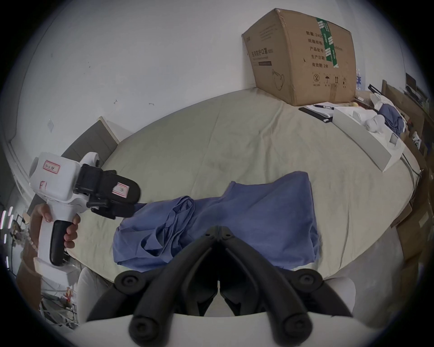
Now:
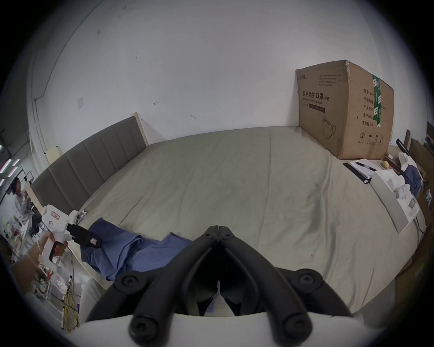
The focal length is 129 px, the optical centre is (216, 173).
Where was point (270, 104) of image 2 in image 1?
[221, 72]
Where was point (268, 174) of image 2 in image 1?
[211, 133]
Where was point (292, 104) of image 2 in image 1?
[244, 67]
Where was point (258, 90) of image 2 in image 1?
[206, 62]
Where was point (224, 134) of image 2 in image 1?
[181, 112]
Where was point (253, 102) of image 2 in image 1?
[203, 75]
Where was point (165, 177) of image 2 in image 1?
[129, 163]
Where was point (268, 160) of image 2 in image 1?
[214, 122]
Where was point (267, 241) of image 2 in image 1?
[199, 191]
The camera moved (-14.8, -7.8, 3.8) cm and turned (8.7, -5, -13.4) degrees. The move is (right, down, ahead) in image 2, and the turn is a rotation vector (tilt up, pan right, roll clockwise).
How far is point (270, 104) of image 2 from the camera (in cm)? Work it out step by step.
In image 1: (221, 72)
Lens distortion: too large to triangulate
Estimated depth ≈ 89.8 cm
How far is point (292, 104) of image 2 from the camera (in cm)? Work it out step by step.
In image 1: (244, 67)
Lens distortion: too large to triangulate
Estimated depth ≈ 85.5 cm
